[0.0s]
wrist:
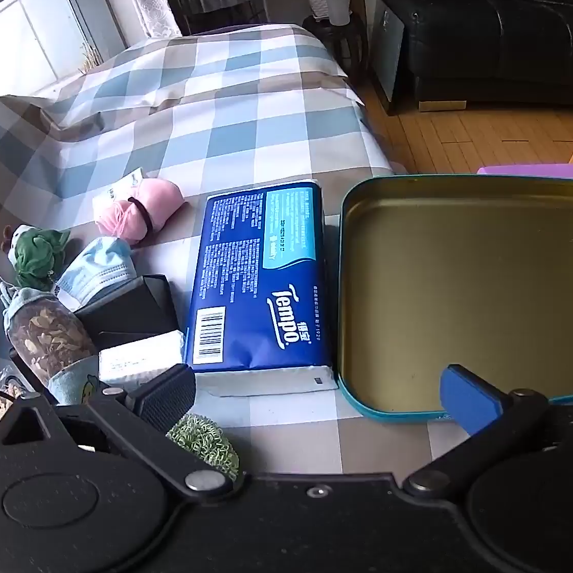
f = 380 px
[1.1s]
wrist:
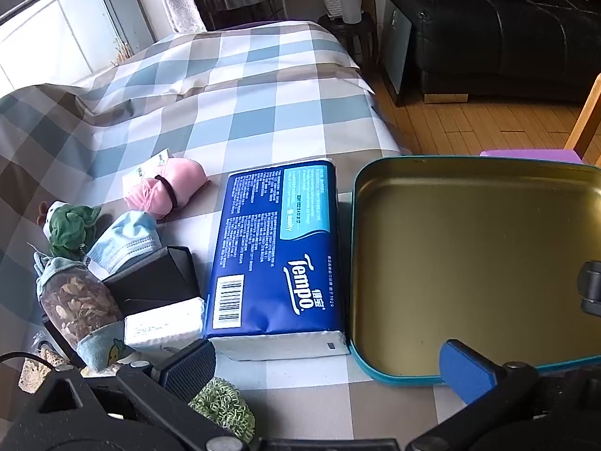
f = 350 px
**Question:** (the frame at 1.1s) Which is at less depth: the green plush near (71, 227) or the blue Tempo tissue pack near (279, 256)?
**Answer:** the blue Tempo tissue pack

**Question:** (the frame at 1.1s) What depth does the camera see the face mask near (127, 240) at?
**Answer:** 29.0 centimetres

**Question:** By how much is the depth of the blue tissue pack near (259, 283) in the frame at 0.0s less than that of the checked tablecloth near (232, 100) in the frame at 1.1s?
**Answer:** 21.2 centimetres

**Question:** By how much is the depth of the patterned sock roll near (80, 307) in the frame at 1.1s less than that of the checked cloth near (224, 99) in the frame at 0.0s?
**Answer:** 24.8 centimetres

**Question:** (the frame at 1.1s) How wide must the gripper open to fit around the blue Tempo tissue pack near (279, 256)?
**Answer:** 8.9 centimetres

